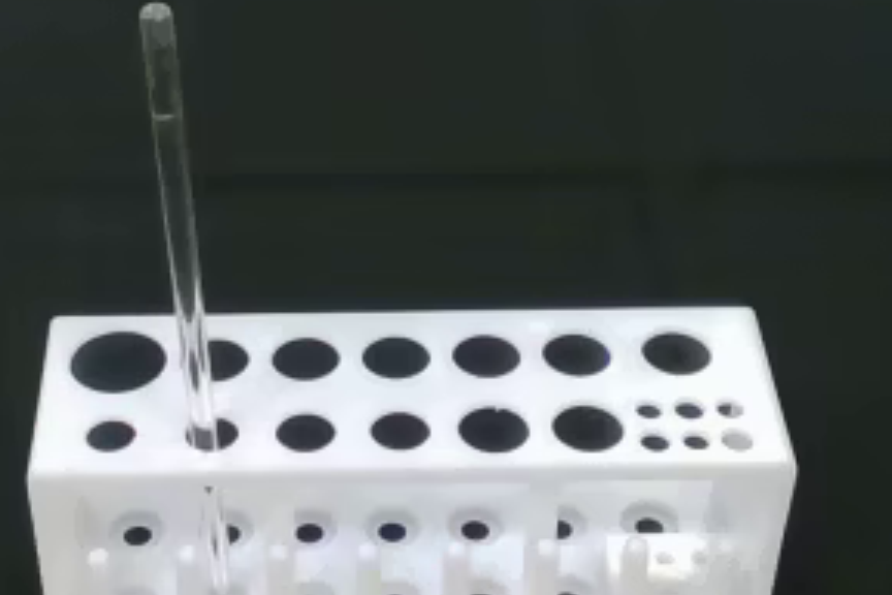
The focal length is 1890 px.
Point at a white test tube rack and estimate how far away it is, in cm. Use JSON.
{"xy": [506, 519], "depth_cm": 56.8}
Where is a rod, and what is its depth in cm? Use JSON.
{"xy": [156, 23], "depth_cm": 45.3}
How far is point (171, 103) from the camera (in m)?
0.47
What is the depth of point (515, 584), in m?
0.60
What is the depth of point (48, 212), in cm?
79.2
